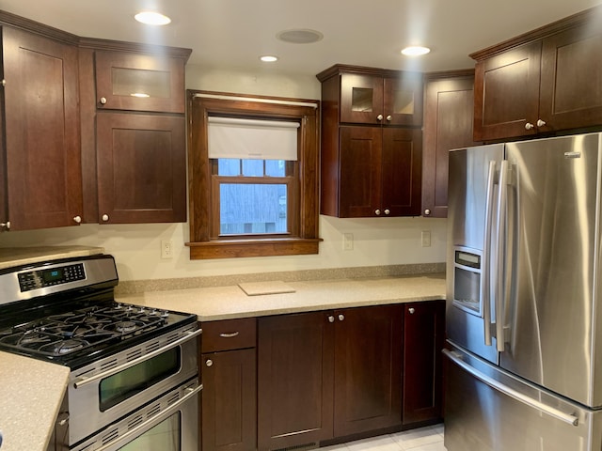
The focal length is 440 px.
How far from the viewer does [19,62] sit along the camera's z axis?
195 centimetres

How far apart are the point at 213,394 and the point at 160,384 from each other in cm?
36

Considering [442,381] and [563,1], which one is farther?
[442,381]

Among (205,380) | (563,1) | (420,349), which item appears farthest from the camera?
(420,349)

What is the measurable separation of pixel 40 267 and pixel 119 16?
1.21 metres

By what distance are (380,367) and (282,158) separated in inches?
57.8

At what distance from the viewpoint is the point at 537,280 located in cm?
182

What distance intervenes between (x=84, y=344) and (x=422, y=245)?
7.91 feet

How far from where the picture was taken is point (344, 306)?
2479 mm

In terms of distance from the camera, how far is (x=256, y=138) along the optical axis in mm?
2879

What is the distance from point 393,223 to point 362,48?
133 centimetres

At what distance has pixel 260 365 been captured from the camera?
2.36m

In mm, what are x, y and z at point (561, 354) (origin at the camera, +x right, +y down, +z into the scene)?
(1040, 517, 1755)

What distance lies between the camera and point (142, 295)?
2.61 metres

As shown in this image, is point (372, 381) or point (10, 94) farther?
point (372, 381)

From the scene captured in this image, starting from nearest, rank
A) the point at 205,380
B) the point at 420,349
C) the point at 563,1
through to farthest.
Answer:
the point at 563,1, the point at 205,380, the point at 420,349

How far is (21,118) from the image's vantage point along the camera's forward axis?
6.44ft

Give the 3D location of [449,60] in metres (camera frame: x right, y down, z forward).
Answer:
(0.88, -0.98, 2.60)

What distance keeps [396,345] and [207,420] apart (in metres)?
1.15

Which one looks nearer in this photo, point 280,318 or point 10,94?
point 10,94

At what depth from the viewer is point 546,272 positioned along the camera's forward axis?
179 centimetres

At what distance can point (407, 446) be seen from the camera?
2586mm

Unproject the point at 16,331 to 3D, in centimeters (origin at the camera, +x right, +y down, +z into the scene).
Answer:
(-123, 46, 190)
